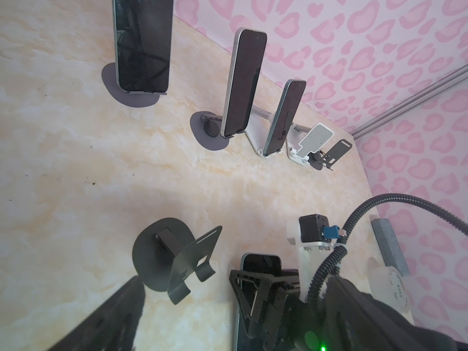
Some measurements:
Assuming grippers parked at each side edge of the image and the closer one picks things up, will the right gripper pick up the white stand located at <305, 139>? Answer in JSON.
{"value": "yes"}
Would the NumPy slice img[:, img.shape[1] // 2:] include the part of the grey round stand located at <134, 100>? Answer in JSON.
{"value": "no"}
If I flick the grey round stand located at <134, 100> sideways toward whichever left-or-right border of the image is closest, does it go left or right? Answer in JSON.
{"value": "left"}
